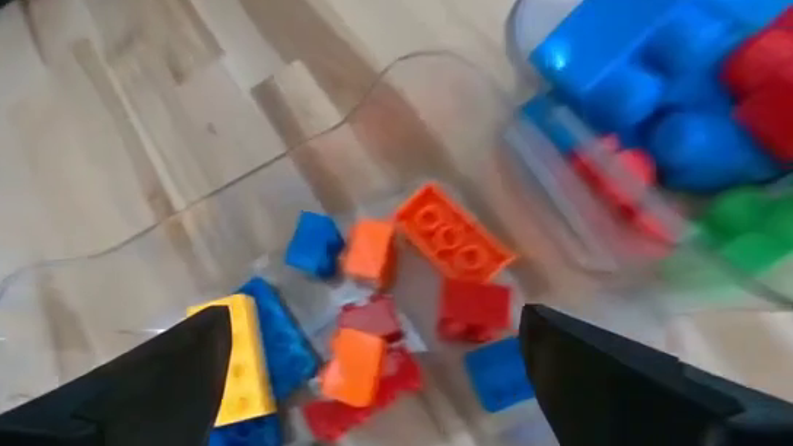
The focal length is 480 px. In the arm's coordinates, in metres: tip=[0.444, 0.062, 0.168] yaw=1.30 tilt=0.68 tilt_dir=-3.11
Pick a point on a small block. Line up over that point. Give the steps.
Small block: pixel (356, 362)
Where the gripper would land: (425, 361)
Offset right in the image: about -0.029 m
Offset up in the image: about -0.003 m
Image right, in the arm's axes = (cos(yaw), sin(yaw)) = (cos(1.30), sin(1.30)) = (0.267, 0.964)
Image up, in the arm's axes = (-sin(yaw), cos(yaw)) = (-0.964, 0.267)
Move = offset right * image right + offset up * image up = -0.029 * (0.267, 0.964) + (-0.003) * (-0.964, 0.267) = (-0.005, -0.029) m
Target = tip + move = (0.444, 0.062) + (-0.005, -0.029) = (0.439, 0.033) m
Distance to move = sqrt((-0.005)^2 + (-0.029)^2) = 0.029 m
Lined up to begin with (within 0.02 m)? 0.029 >= 0.02, so no
